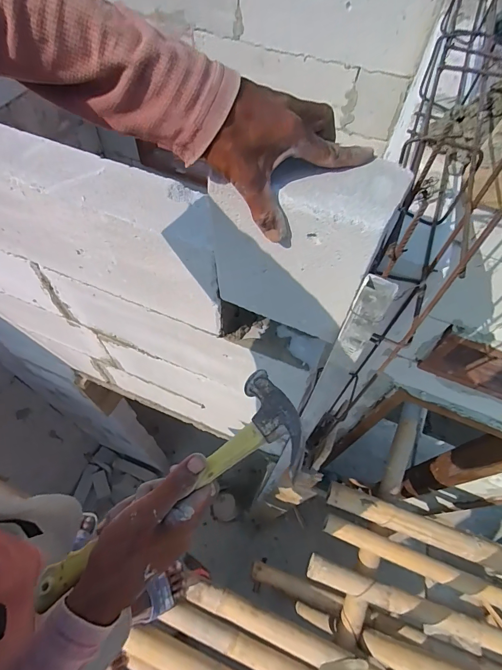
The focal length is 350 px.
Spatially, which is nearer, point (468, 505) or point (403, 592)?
point (403, 592)

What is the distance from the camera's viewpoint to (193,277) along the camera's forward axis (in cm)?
48.2

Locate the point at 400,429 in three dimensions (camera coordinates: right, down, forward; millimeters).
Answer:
(607, 384, 1436)

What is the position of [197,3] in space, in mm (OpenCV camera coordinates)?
(-167, -1033, 1100)

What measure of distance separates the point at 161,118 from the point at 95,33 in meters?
0.058

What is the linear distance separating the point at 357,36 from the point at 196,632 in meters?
1.783

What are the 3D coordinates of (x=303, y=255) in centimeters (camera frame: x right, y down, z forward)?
(5.2, -7.9, 35.3)

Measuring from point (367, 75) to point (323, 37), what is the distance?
0.169m

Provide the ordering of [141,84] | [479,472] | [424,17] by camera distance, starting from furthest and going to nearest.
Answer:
1. [479,472]
2. [424,17]
3. [141,84]

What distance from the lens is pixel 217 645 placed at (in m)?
1.021

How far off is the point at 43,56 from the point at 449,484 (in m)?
1.733

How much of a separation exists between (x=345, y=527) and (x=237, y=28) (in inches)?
64.69

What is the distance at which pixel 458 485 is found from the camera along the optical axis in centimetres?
144.4

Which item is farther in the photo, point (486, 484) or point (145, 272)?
point (486, 484)

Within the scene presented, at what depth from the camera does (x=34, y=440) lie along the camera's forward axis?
2068 millimetres

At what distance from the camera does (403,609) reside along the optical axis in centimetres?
108.0

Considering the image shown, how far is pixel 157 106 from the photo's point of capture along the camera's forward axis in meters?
0.254

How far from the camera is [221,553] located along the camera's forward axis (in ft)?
7.915

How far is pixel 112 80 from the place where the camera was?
0.240m

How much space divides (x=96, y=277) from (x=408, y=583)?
50.24 inches

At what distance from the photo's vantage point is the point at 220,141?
10.55 inches

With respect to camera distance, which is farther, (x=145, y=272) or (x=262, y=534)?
(x=262, y=534)

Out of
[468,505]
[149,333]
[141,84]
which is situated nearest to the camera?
[141,84]
